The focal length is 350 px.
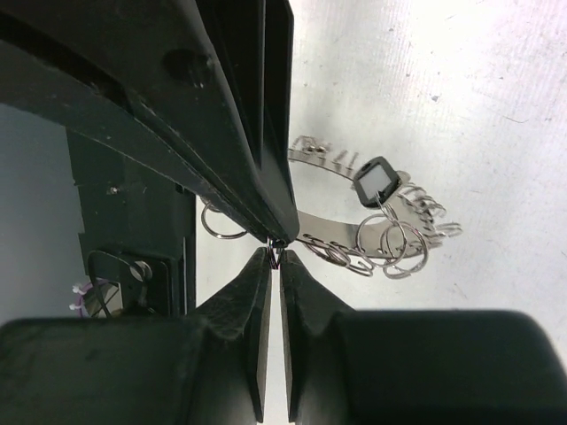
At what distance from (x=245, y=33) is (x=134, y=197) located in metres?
0.354

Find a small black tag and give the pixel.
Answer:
(376,181)

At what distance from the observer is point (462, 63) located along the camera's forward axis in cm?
28.7

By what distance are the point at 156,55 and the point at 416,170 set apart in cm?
30.7

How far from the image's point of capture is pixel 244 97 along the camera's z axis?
97 mm

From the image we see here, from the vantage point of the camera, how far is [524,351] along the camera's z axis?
3.1 centimetres

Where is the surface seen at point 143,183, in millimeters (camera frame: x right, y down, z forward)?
(-158, -31, 397)

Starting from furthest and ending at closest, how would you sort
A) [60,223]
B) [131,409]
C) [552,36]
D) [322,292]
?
[60,223] → [552,36] → [322,292] → [131,409]

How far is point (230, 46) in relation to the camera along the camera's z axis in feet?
0.307

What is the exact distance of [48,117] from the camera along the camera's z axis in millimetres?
71

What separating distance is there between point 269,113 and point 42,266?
0.502 metres

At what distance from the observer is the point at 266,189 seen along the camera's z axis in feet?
0.336

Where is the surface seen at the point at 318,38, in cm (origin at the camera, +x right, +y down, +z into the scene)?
(3.2, -15.1, 30.3)

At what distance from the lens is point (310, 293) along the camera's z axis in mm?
93

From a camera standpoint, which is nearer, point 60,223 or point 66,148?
point 66,148

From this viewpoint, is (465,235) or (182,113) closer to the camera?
(182,113)

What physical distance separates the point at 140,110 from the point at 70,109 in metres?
0.013

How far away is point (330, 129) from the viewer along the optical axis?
33.0 cm
